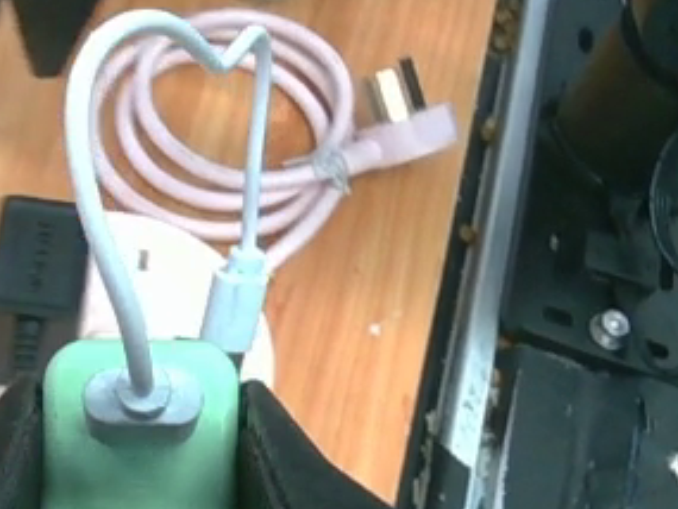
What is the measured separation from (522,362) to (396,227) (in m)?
0.066

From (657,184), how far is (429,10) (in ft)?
0.424

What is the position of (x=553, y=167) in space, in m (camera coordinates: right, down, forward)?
(0.080, -0.033, 0.420)

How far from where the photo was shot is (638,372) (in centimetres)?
38.2

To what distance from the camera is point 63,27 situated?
265 millimetres

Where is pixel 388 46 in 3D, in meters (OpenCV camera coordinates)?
(0.019, -0.088, 0.446)

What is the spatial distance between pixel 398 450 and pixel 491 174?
0.134 metres

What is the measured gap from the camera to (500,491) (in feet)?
1.143

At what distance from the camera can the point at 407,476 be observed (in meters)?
0.342

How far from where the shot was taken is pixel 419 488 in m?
0.340

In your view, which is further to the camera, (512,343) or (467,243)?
(467,243)

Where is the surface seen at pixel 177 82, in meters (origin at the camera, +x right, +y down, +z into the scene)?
(-0.065, -0.068, 0.404)

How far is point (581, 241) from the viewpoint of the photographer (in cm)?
40.4

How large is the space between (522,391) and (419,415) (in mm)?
39

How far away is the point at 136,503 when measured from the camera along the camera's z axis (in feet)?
0.396

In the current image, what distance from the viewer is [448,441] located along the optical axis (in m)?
0.353

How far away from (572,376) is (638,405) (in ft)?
0.076

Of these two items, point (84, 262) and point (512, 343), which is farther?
point (512, 343)

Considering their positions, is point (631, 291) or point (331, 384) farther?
point (631, 291)

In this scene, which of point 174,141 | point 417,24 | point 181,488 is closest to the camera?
point 181,488

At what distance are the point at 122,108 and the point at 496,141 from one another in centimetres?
15.4

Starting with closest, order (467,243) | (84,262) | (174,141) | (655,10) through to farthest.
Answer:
(84,262)
(655,10)
(174,141)
(467,243)

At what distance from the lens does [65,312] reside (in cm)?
24.9
